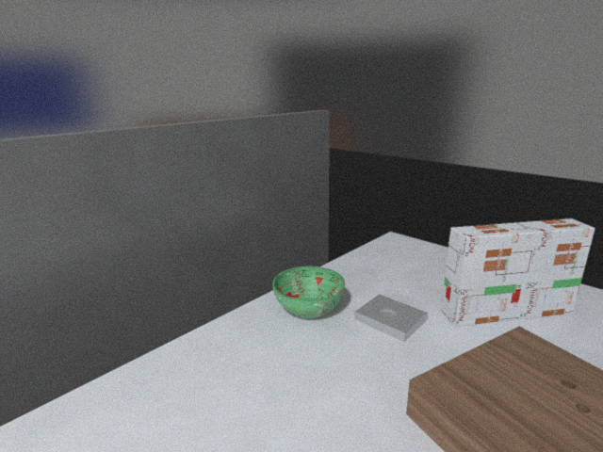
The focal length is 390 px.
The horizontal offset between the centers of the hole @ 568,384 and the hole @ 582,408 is 2.2 cm.
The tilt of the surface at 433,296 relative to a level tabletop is 0°.
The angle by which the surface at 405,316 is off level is 0°.
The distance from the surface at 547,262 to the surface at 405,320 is 15.8 cm.
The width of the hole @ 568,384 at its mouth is 0.9 cm.
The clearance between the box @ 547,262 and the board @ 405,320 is 2.3 cm.
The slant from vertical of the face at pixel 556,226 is 88°.
